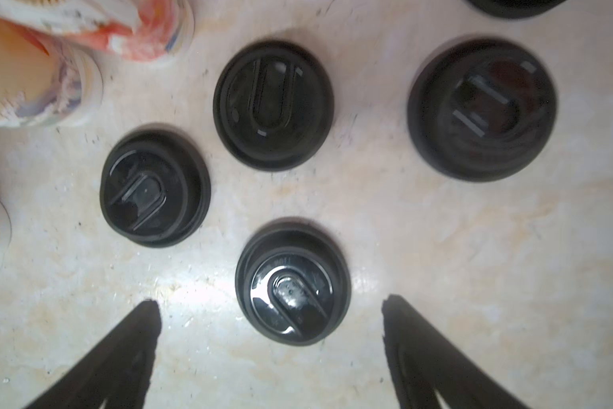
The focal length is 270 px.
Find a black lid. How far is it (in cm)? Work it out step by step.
Pixel: (274, 99)
Opposite edges: (213, 105), (333, 105)
Apparent span = 333 - 213 = 120 px
Actual span ≈ 8.7 cm
Distance = focal length * actual span / apparent span = 270 * 8.7 / 120 = 19.6 cm
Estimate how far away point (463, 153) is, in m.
0.178
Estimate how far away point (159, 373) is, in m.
0.237
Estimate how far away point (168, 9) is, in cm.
16.4
